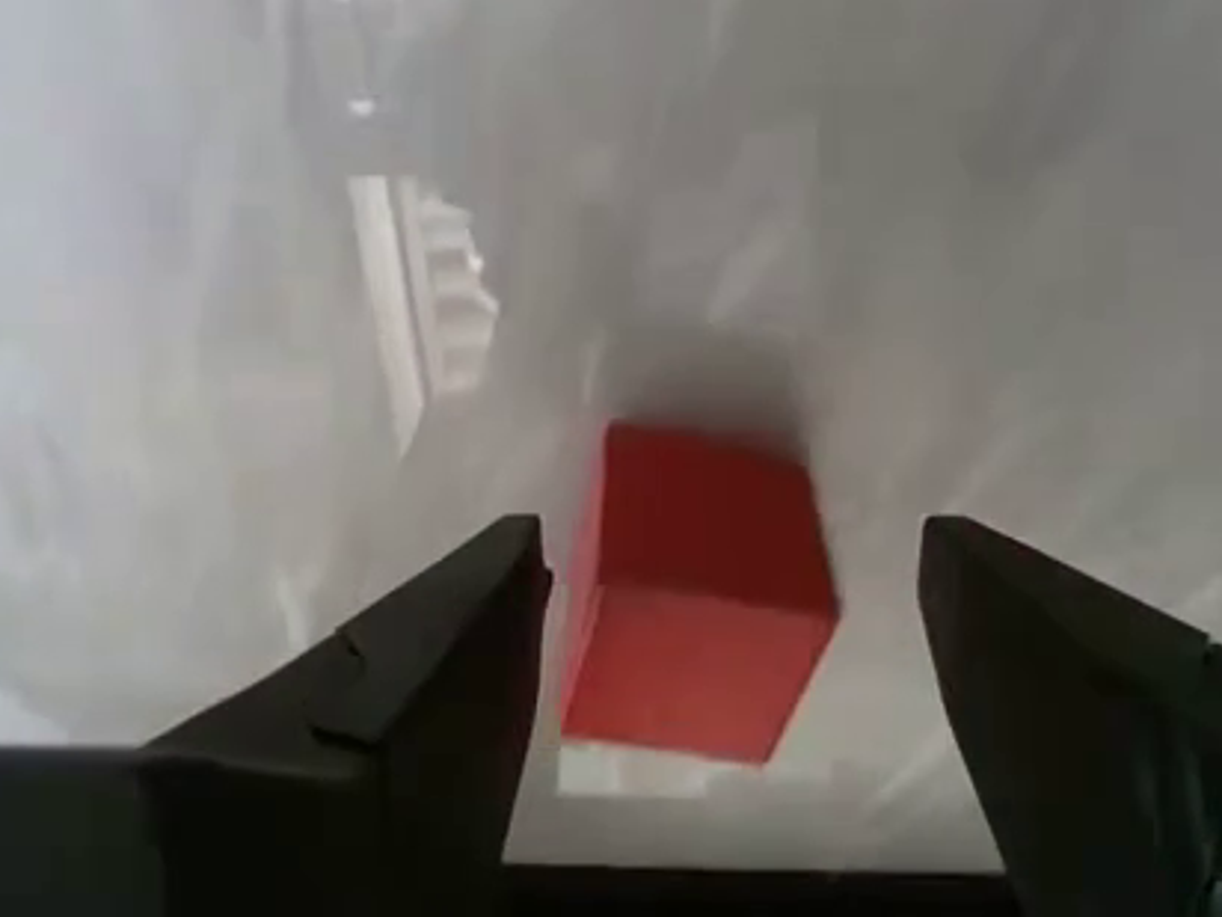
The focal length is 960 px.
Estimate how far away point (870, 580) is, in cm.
15.4
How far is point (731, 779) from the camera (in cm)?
18.4
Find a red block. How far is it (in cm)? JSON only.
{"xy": [704, 603], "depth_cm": 11.3}
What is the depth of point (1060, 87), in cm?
10.9
